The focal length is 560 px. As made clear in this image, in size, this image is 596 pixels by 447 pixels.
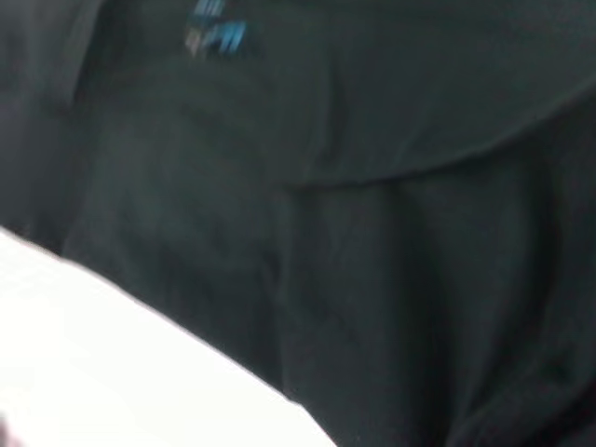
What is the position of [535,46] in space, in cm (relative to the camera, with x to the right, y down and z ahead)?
(9.1, -7.1, 22.5)

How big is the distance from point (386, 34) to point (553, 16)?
71 mm

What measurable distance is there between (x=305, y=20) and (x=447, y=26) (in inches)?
2.91

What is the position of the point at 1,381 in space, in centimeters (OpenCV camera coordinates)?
(-20.2, 10.5, 38.0)

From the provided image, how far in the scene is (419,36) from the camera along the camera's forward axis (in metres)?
0.253

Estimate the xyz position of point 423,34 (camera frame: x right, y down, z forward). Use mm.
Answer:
(53, -84, 252)

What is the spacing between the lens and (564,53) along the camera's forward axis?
217 millimetres

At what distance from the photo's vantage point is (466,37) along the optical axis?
24.2 cm

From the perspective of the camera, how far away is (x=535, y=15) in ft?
0.737

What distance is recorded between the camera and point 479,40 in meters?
0.238

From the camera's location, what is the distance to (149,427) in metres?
0.298

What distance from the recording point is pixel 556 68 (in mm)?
219

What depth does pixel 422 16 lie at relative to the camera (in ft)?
0.828

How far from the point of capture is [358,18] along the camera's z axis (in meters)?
0.267
